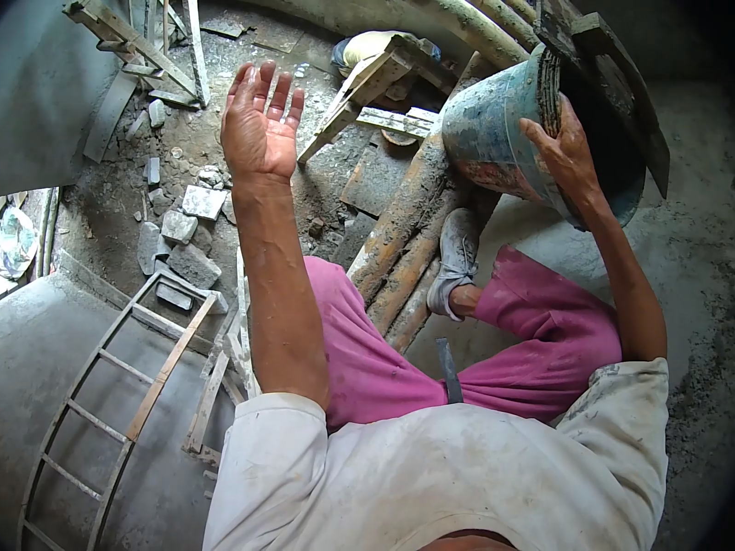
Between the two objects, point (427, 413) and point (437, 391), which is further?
point (437, 391)

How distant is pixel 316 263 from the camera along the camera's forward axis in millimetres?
339

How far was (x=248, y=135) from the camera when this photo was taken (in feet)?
0.68

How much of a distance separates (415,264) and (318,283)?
39.5 cm

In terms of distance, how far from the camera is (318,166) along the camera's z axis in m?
1.91

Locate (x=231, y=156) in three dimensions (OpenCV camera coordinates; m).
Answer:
(-0.116, -0.105, 0.209)

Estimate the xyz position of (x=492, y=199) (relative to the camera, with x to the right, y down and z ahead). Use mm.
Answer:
(332, -200, 677)

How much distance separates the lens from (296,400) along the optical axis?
0.883ft

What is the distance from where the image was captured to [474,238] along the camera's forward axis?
0.64 m

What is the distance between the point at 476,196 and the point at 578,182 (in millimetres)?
465

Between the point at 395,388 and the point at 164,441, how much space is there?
1821 millimetres

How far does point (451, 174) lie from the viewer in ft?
2.04

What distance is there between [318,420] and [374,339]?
0.14 m

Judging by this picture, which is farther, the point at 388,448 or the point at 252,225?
the point at 388,448

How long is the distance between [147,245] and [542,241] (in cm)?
243.2

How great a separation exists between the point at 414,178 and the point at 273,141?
1.394 ft

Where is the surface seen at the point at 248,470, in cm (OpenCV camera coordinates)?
(-10.5, 17.9, 19.5)

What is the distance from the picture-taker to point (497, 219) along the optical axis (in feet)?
3.79

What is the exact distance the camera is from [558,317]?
1.014ft

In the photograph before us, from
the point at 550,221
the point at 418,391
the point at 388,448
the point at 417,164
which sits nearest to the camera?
the point at 388,448

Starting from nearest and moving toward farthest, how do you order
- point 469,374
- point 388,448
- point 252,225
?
point 252,225, point 388,448, point 469,374

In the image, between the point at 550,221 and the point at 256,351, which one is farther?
the point at 550,221

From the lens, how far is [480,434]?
0.828ft
